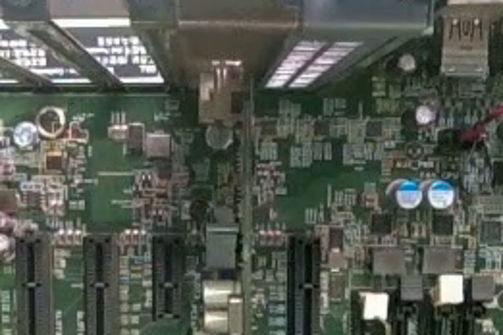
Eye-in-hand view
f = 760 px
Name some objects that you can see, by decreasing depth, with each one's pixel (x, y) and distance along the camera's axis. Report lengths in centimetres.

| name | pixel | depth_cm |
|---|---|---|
| black RAM slot | [168, 257] | 23.0 |
| blue silver capacitor | [407, 195] | 22.1 |
| blue silver capacitor | [440, 193] | 22.0 |

